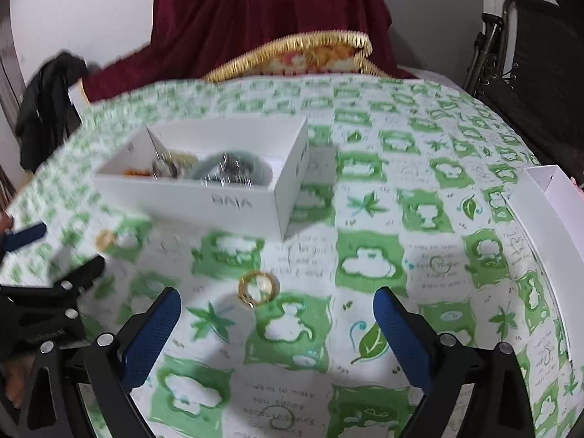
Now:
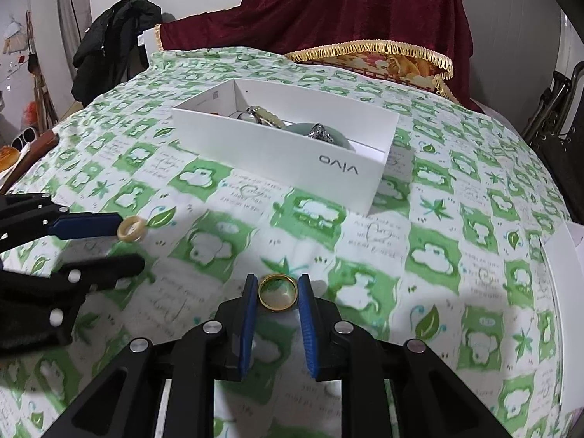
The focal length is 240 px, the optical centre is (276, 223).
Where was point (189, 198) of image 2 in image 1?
[122, 262]
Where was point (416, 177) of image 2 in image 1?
[340, 175]
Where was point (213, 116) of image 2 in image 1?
[122, 180]
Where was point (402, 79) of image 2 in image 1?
[323, 68]
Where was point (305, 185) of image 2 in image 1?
[217, 224]
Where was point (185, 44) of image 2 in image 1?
[108, 92]
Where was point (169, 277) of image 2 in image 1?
hidden
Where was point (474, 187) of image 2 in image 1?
[413, 164]
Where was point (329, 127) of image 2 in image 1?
[240, 151]
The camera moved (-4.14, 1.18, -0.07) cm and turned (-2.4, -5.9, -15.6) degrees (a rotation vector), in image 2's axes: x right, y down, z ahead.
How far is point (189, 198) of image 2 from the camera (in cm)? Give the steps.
Same point in image 1: (122, 262)
Lens distortion: too large to triangulate
Depth ≈ 17.0 cm
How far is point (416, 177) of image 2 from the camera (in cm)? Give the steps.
Same point in image 1: (340, 175)
Lens distortion: too large to triangulate
Depth ≈ 18.4 cm
